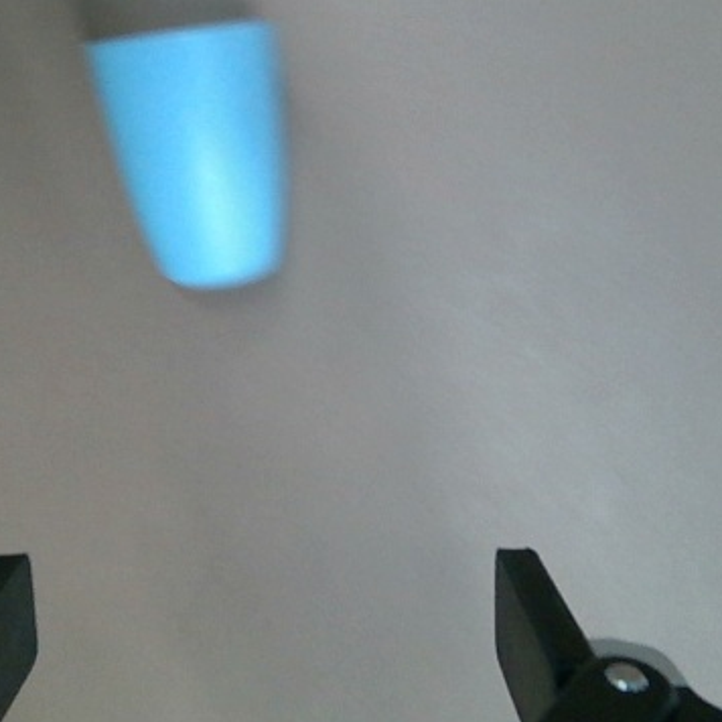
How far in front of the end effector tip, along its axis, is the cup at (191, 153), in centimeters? 19.9
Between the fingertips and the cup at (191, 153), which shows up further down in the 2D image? the fingertips
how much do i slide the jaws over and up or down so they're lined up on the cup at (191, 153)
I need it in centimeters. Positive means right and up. (-4.3, +9.3)
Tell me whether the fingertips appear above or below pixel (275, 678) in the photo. above
